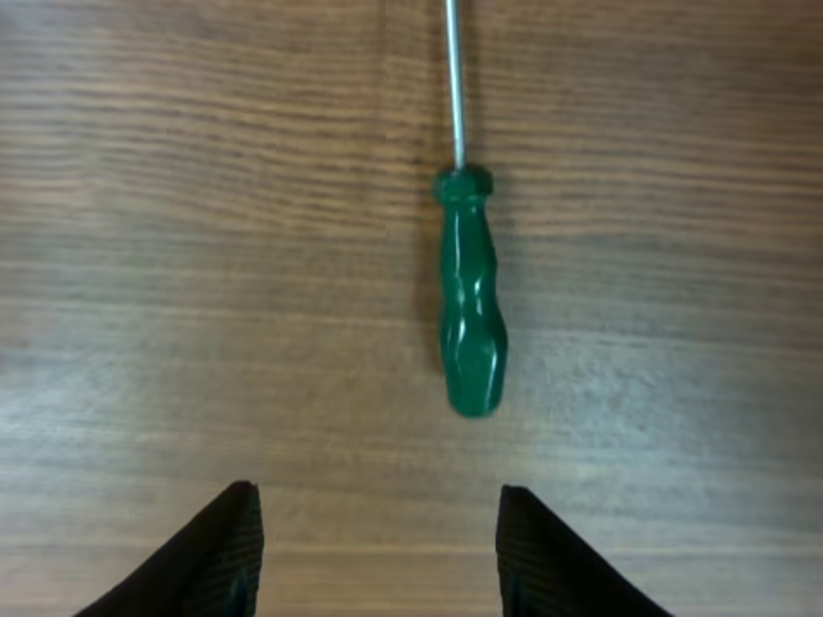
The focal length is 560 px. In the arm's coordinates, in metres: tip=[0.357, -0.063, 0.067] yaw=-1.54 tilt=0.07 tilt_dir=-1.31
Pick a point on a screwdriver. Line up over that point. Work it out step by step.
Screwdriver: pixel (472, 326)
Spot straight below the gripper: (364, 317)
Offset right in the image ≈ 0.028 m
Offset up in the image ≈ 0.005 m
Image right, in the arm's axes = (cos(yaw), sin(yaw)) = (cos(-1.54), sin(-1.54)) = (0.031, -1.000)
Image up, in the arm's axes = (-sin(yaw), cos(yaw)) = (1.000, 0.031)
Move = offset right × image right + offset up × image up = 0.028 × (0.031, -1.000) + 0.005 × (1.000, 0.031) = (0.006, -0.028) m
Goal = tip + move = (0.357, -0.063) + (0.006, -0.028) = (0.363, -0.091) m
Length of the move = √(0.006² + (-0.028)²) = 0.029 m
Lined up to begin with (within 0.02 m)? 0.029 ≥ 0.02, so no
